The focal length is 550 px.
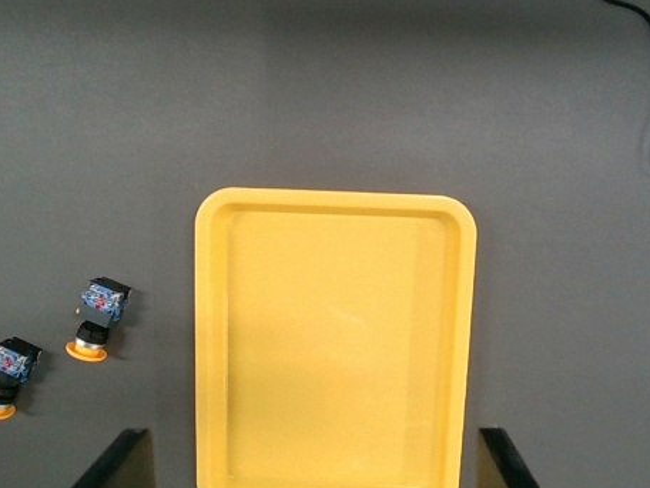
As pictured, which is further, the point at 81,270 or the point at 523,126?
the point at 81,270

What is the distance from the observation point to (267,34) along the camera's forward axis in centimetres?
53.2

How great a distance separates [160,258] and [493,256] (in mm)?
336

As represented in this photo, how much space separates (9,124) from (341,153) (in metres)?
0.33

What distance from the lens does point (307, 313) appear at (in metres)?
0.56

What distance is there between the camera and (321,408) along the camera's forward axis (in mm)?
569

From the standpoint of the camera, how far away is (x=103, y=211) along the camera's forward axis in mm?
562

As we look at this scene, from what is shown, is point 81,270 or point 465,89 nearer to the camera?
point 465,89

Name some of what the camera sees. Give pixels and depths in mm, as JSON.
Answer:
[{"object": "yellow tray", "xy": [335, 353], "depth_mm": 561}]

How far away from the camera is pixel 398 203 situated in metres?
0.51

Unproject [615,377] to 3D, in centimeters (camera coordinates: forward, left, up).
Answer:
(55.2, -29.8, -13.7)

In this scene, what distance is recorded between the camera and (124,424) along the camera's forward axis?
588mm

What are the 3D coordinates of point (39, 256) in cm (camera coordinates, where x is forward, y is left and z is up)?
(57.2, 29.3, -1.3)

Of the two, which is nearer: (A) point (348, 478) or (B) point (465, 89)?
(B) point (465, 89)

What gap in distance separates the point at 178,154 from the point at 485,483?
476 mm

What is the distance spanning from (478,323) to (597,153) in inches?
7.97

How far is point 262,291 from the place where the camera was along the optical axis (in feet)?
1.83

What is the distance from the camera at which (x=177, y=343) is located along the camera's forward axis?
1.883 feet
